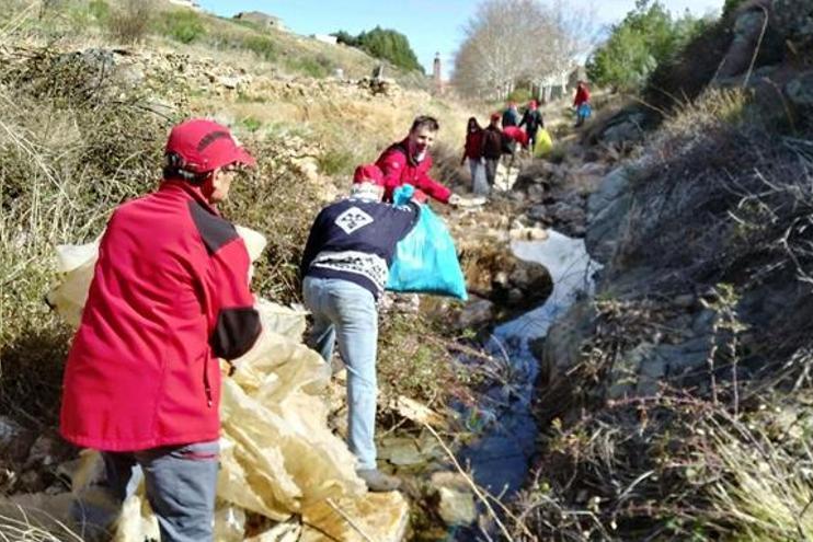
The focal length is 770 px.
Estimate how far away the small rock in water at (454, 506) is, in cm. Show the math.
Opposite edges: (437, 506), (476, 506)
Physical size ≈ 18.8 cm
Apparent size = 476 - 437 = 39 px
Distance from the camera = focal length · physical size / apparent size = 770 · 18.8 / 39 = 371.2 cm
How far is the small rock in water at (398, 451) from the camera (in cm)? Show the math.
Opposite edges: (377, 451), (421, 452)
Physical size ≈ 24.9 cm
Apparent size = √((421 - 377)² + (452 - 451)²) = 44 px
Distance from the camera = focal length · physical size / apparent size = 770 · 24.9 / 44 = 435.8 cm
